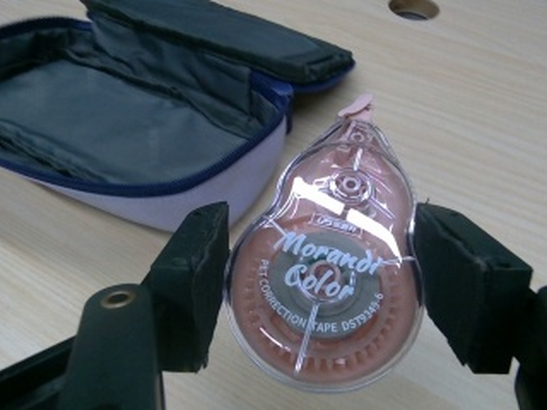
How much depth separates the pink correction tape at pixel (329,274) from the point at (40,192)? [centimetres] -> 15.7 centimeters
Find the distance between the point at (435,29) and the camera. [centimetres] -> 33.6 centimeters
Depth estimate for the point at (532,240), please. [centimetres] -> 21.0 centimeters
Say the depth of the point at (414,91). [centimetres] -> 28.6 centimeters
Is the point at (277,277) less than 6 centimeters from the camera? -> No
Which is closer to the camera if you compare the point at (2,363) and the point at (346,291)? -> The point at (346,291)
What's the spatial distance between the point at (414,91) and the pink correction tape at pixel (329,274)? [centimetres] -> 25.2 centimeters
